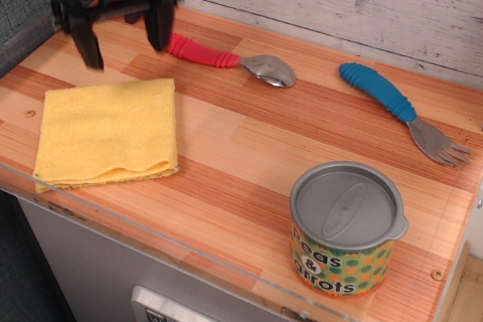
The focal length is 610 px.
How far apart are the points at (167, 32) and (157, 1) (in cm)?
3.2
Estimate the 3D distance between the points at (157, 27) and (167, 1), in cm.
2.6
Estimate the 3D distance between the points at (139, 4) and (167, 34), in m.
0.035
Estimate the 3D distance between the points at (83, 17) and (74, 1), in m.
0.016
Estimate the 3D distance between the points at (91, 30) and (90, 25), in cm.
0.4
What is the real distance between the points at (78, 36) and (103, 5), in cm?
3.1
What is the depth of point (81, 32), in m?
0.455
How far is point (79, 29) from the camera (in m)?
0.453
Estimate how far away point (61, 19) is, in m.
0.451
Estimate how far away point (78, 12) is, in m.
0.450
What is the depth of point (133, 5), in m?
0.475
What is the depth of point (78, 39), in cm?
45.8
